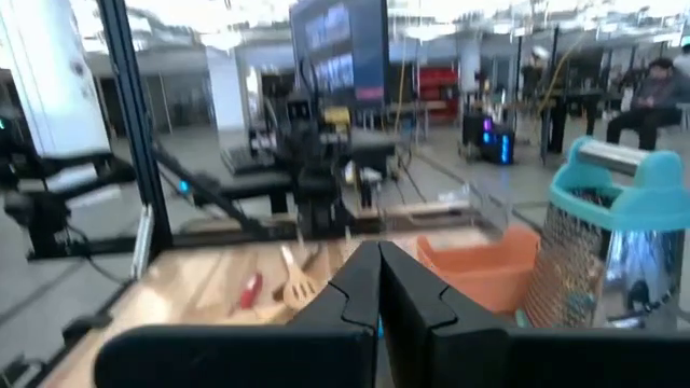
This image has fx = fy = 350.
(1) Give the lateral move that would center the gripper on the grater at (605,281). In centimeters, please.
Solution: right 23.8 cm
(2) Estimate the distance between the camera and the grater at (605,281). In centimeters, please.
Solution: ~33.2 cm
